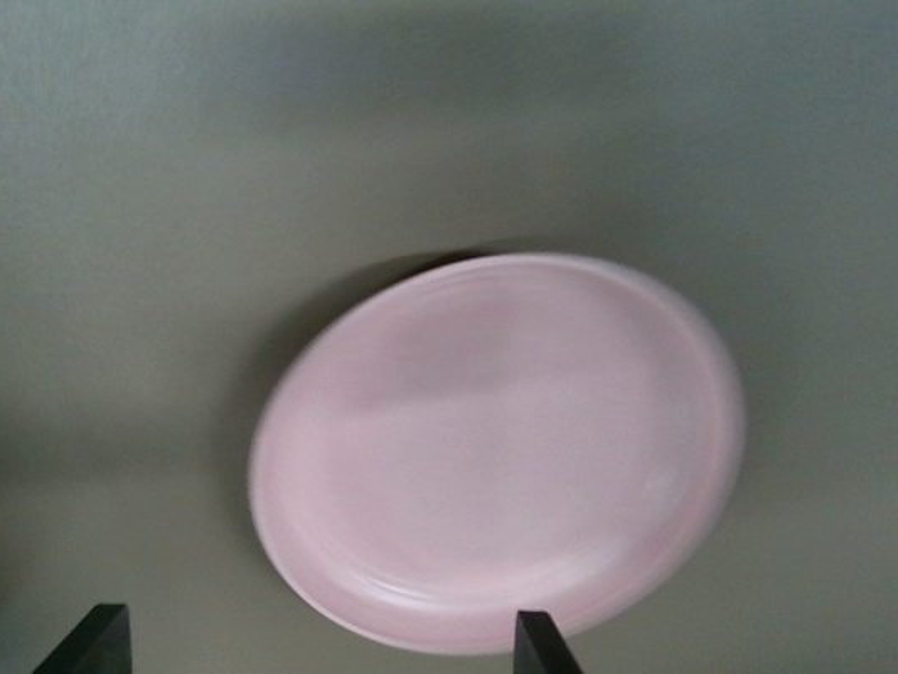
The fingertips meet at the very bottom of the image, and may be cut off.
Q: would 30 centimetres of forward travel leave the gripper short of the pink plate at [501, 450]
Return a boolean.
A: False
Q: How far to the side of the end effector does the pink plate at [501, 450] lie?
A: Right 7.1 centimetres.
